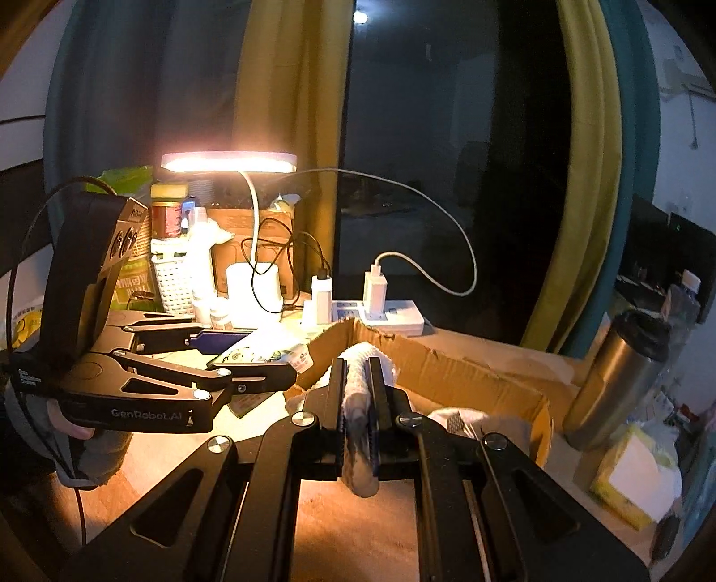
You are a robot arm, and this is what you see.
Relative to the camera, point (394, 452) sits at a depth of 71mm.
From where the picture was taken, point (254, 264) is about 434mm away.
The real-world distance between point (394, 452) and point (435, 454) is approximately 13mm.
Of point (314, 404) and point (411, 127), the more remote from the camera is point (411, 127).
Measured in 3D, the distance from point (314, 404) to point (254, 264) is 383mm.
